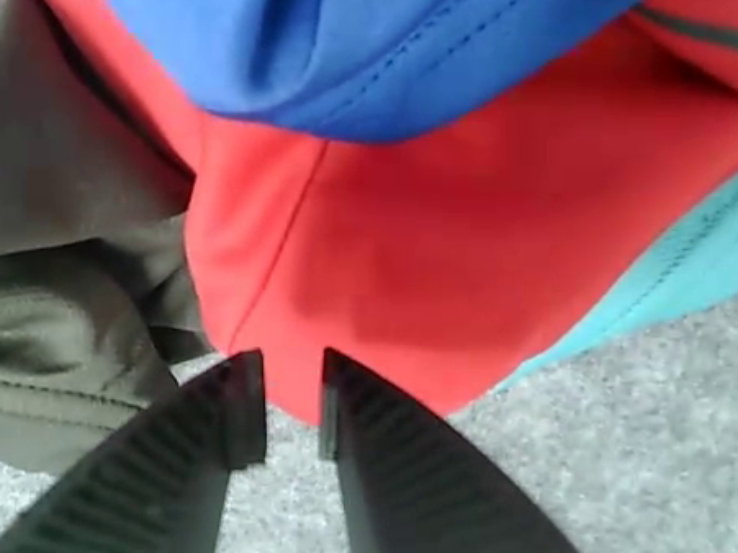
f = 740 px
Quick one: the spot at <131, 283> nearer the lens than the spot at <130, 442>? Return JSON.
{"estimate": false}

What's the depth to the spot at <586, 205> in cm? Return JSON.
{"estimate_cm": 12.8}

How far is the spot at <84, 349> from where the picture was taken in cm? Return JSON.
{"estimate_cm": 15.1}

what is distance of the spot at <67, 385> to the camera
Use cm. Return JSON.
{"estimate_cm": 15.4}

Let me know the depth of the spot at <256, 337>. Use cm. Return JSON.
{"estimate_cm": 14.8}

